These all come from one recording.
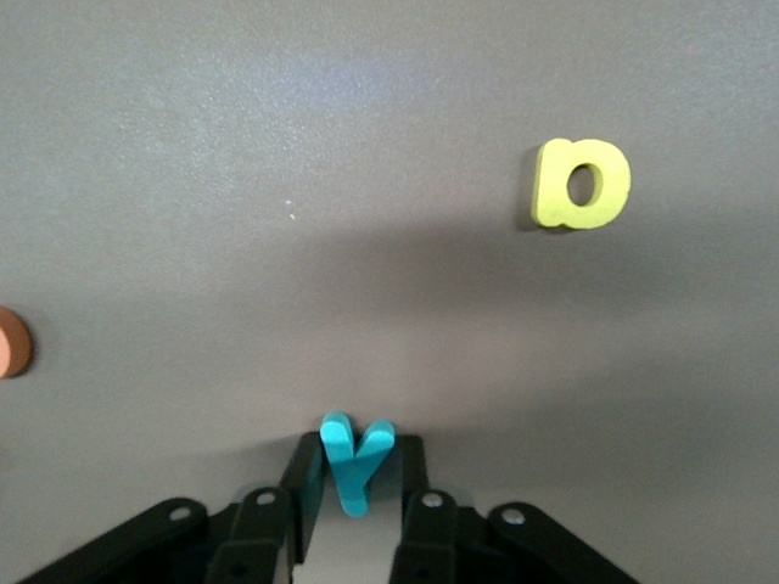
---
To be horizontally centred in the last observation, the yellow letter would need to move left.
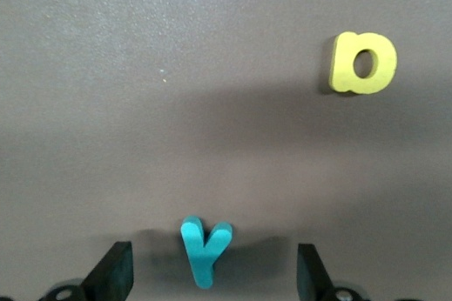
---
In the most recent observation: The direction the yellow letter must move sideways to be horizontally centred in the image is left.
